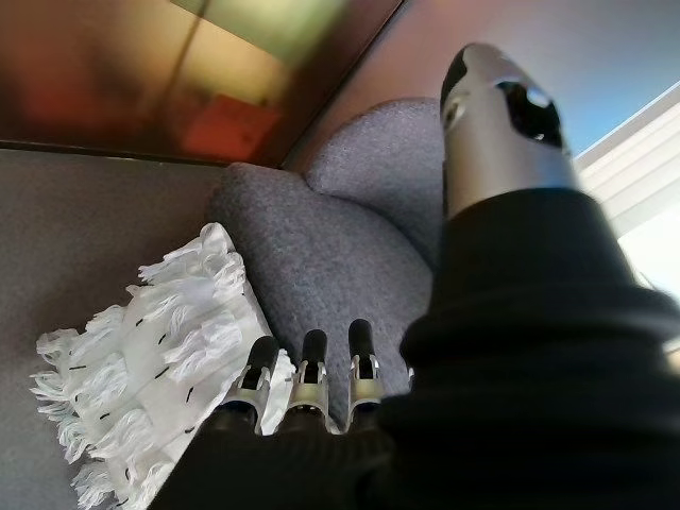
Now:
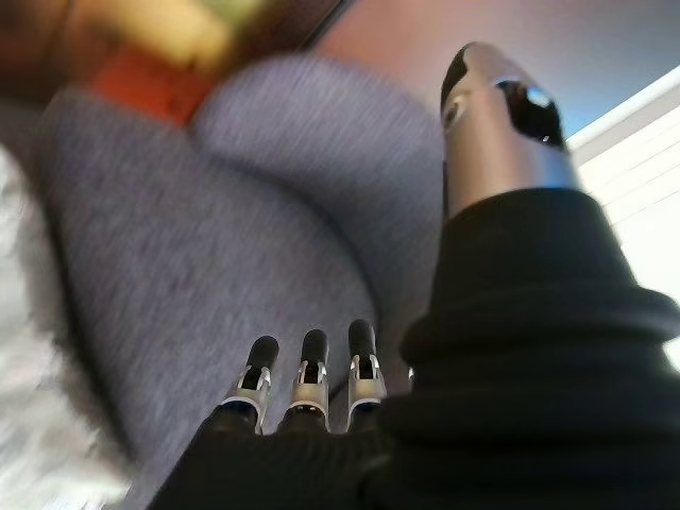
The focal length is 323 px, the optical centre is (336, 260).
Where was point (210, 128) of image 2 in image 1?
[320, 173]
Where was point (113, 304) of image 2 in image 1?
[310, 321]
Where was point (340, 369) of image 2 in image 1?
hidden
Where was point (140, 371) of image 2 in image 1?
[340, 364]
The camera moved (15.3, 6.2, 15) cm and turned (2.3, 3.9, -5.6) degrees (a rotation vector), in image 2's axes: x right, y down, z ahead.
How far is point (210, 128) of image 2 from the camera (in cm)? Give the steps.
Same point in image 1: (320, 173)
Lens distortion: small
Corrected for the turn = (320, 173) rotated by (-2.3, -3.9, 5.6) degrees = (306, 184)
Disparity in x = 306 - 210 = 96 px
Pixels from centre = 306 - 336 = -30 px
Depth = (focal length * move right - pixels from centre * move ahead) / disparity = (323 * 15.3 - (-30) * 15) / 96 = (4941.9 - (-450)) / 96 = 5391.9 / 96 = 56.2 cm
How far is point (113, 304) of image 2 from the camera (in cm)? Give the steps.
Same point in image 1: (310, 321)
Lens distortion: small
Corrected for the turn = (310, 321) rotated by (-2.3, -3.9, 5.6) degrees = (281, 331)
Disparity in x = 281 - 113 = 168 px
Pixels from centre = 281 - 336 = -55 px
Depth = (focal length * move right - pixels from centre * move ahead) / disparity = (323 * 15.3 - (-55) * 15) / 168 = (4941.9 - (-825)) / 168 = 5766.9 / 168 = 34.3 cm
